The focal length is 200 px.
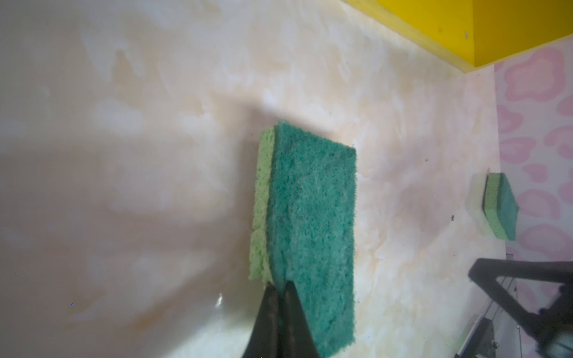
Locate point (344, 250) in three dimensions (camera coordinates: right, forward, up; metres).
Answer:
(0.039, 0.123, -0.041)

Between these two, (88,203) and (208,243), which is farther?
(208,243)

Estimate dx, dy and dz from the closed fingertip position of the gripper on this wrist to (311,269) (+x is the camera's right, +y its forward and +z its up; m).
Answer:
(0.017, 0.011, 0.006)

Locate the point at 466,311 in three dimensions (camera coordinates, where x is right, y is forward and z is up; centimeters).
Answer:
(28.1, 30.0, -18.6)

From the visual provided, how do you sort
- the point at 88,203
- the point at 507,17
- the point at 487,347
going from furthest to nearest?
the point at 487,347 → the point at 507,17 → the point at 88,203

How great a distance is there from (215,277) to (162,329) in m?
0.030

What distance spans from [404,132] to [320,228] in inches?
6.47

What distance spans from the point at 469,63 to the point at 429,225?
0.747 ft

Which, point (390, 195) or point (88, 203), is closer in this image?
point (88, 203)

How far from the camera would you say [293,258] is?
9.7cm

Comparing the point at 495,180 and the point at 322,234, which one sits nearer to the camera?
the point at 322,234

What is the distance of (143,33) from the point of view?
0.301 feet

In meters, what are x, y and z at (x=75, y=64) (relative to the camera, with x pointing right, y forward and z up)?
(-0.081, 0.080, 0.043)

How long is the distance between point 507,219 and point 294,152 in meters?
0.473

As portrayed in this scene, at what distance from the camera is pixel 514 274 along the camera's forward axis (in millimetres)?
136

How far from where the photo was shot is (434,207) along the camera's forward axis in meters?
0.246

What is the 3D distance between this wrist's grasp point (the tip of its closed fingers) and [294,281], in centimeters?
0.9

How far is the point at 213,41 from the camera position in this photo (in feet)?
0.356

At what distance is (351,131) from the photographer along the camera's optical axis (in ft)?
0.547

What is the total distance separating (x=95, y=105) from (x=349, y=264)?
149mm

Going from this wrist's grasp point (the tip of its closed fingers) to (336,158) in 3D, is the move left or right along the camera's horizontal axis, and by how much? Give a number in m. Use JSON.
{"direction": "right", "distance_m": 0.035}

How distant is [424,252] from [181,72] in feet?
0.937

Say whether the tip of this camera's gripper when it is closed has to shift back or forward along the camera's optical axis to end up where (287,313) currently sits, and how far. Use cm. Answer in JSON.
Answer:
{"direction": "back", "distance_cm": 2.1}

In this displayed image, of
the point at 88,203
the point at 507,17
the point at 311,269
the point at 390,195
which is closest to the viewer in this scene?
the point at 88,203

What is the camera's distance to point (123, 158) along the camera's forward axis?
87mm

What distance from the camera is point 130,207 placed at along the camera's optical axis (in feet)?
0.290

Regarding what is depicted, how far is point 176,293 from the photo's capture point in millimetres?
98
